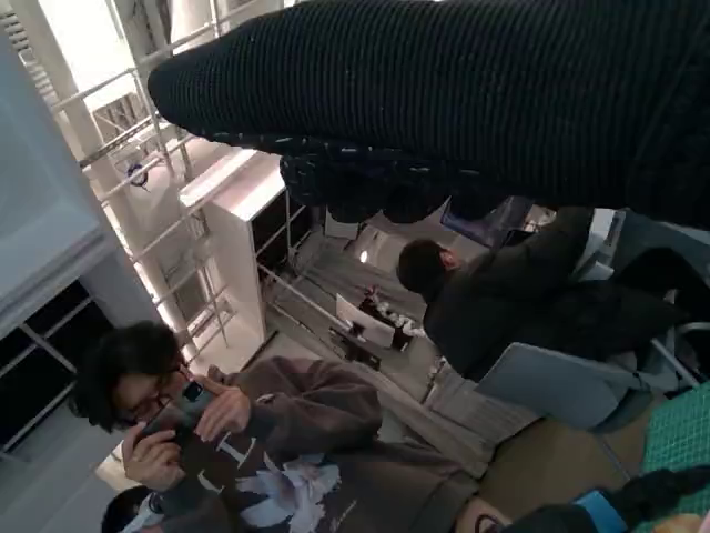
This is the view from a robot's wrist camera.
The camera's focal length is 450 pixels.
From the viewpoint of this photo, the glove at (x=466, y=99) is 2.6 inches away.
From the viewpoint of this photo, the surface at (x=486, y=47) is 2.5 inches away.
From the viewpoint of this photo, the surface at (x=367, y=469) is 29.6 inches away.
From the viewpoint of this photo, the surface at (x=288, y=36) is 2.9 inches away.
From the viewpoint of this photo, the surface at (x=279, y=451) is 28.8 inches away.
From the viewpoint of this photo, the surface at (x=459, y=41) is 2.6 inches away.
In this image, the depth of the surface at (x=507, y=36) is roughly 2.5 inches.
